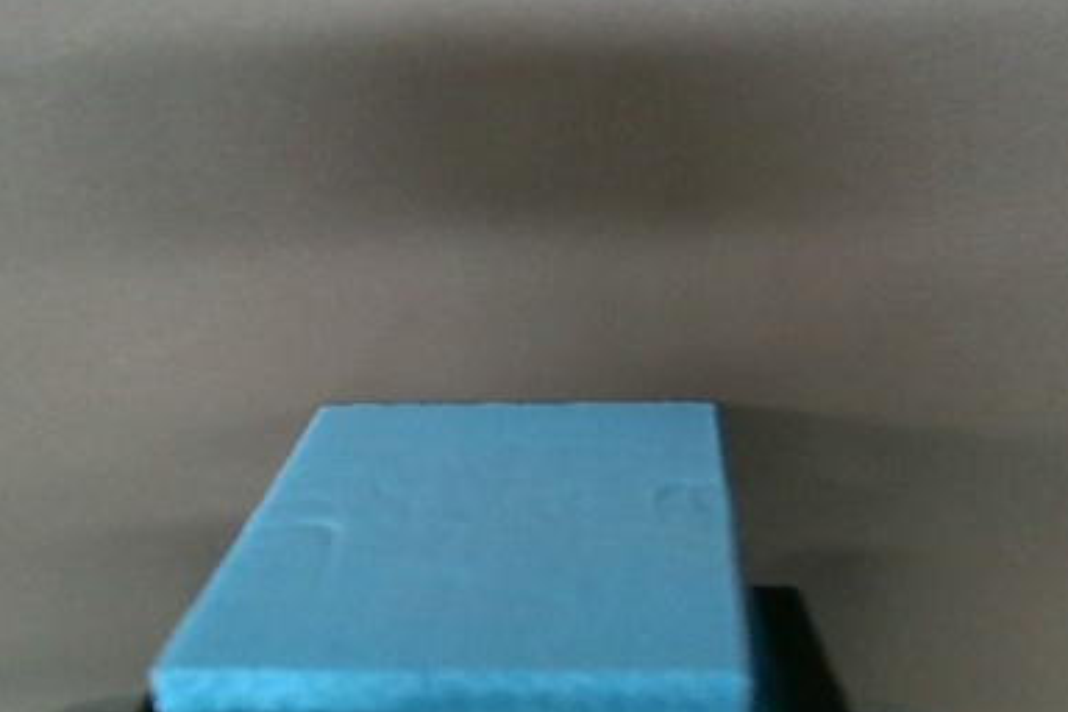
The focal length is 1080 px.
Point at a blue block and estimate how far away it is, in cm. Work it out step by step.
Location: (460, 663)
Opposite edges: (171, 641), (743, 641)
Span in the image = 743 - 171 = 572 px
Real span ≈ 5.8 cm
Distance = focal length * real span / span in the image = 1080 * 5.8 / 572 = 11.0 cm
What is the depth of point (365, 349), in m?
0.16
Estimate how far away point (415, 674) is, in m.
0.10
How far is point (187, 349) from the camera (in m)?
0.16
